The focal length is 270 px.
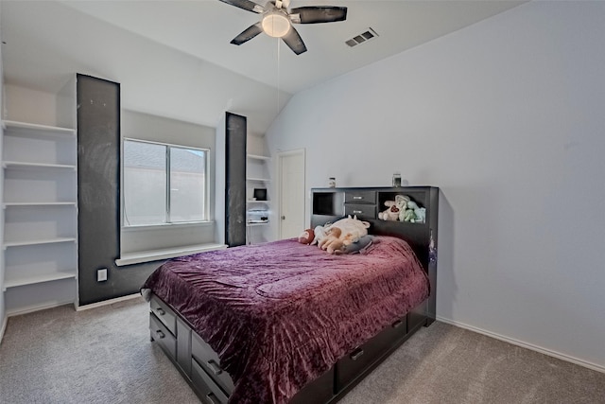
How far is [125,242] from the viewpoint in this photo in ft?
12.2

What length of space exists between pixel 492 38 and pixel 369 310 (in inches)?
109

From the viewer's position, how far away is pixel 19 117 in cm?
292

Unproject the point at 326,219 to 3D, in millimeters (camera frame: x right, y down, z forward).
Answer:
(337, 238, 3746)

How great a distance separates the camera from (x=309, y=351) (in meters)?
1.44

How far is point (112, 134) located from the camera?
3.18m

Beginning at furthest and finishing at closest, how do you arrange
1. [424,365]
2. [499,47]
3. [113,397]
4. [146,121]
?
[146,121], [499,47], [424,365], [113,397]

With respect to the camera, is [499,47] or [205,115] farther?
[205,115]

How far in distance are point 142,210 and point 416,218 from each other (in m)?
3.71

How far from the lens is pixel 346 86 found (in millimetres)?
3764

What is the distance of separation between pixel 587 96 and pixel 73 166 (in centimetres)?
498

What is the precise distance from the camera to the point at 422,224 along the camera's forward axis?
110 inches

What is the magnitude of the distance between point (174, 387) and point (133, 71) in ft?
11.0

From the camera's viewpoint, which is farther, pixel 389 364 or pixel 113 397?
pixel 389 364

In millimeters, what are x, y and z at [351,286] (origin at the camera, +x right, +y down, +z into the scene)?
(337, 583, 1854)

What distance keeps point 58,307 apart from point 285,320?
10.8ft

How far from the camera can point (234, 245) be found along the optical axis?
449 cm

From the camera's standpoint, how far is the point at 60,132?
3.10 meters

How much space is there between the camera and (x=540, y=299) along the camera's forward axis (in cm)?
232

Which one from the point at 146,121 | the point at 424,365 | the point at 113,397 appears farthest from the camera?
the point at 146,121

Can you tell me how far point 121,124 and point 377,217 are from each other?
361cm

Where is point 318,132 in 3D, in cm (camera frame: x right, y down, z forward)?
(24, -108, 418)

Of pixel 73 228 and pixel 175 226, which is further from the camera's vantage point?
pixel 175 226
